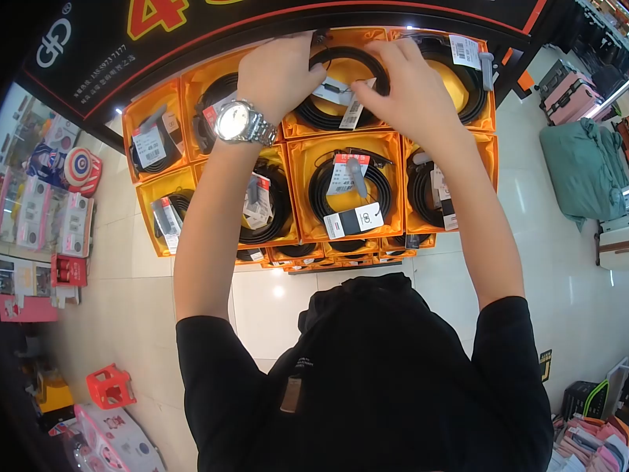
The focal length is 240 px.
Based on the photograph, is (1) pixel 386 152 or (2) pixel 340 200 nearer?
(1) pixel 386 152

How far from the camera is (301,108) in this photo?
0.292m

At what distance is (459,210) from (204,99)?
14.78 inches

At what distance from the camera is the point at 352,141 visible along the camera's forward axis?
351 mm

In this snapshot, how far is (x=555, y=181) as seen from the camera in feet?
4.046

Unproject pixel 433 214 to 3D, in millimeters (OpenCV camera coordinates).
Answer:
(171, -32, 320)

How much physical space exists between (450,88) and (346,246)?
0.454m

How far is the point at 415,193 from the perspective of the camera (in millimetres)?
322

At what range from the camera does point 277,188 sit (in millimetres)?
348

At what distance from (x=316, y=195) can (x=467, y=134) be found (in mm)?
211

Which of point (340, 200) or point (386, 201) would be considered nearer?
point (386, 201)

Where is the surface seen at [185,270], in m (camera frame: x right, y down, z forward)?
(-0.140, 0.035, 0.232)

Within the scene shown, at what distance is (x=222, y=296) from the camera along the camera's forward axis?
10.54 inches

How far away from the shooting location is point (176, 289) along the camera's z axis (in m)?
0.240

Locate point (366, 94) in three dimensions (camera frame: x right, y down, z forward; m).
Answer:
(0.049, -0.148, 0.219)

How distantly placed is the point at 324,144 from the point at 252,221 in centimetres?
17.3

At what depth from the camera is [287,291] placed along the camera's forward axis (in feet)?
14.383

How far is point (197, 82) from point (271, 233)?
0.281 meters

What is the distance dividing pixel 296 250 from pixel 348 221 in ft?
1.126

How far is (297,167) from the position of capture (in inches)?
13.11
